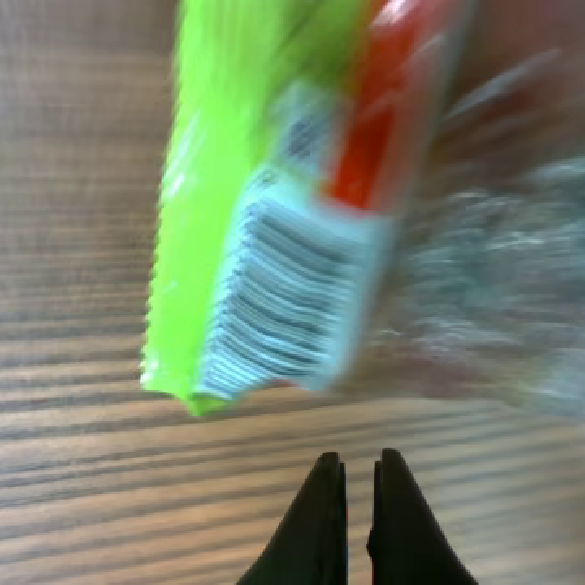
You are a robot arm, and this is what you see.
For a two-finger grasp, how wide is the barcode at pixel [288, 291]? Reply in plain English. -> Roughly 2.4 cm.
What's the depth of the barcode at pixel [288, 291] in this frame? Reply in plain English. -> Looks like 9.7 cm.
